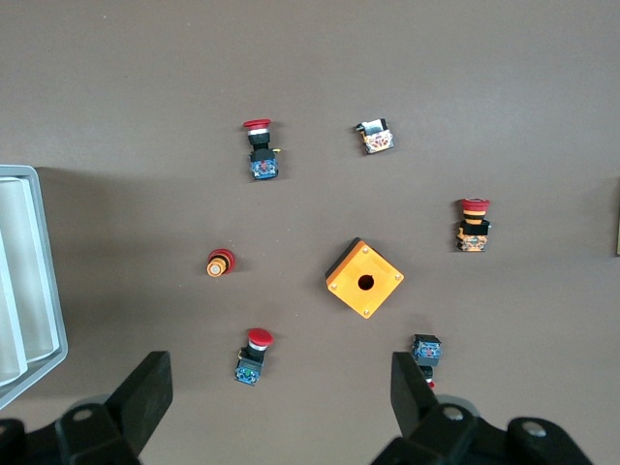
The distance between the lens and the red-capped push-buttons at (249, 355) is 555 millimeters.
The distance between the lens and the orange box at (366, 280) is 510 millimeters.
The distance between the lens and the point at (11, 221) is 484 millimeters.
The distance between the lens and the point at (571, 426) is 624 millimeters.
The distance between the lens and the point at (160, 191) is 529 millimeters.
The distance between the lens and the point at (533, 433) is 95 millimeters.
